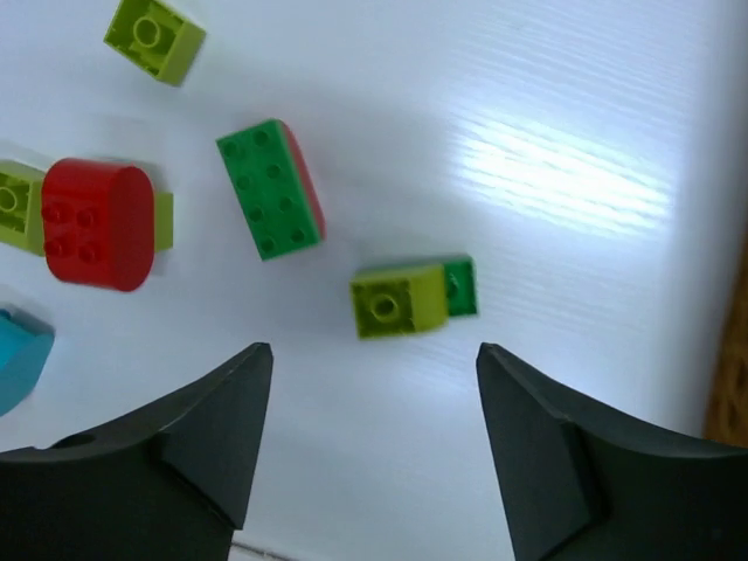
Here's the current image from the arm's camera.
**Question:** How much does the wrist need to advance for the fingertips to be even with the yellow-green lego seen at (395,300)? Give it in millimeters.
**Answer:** Approx. 62 mm.

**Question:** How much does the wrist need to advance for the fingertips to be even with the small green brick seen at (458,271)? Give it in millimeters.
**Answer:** Approx. 82 mm.

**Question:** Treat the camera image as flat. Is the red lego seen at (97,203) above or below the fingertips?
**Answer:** Above.

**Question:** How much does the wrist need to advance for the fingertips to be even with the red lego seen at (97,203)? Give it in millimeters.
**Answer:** Approx. 82 mm.

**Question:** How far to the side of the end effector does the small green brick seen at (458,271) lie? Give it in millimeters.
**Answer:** 43 mm to the right.

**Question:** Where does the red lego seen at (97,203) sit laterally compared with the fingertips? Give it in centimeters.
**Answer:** 12.4 cm to the left.

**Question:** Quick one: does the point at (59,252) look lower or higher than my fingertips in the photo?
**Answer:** Higher.

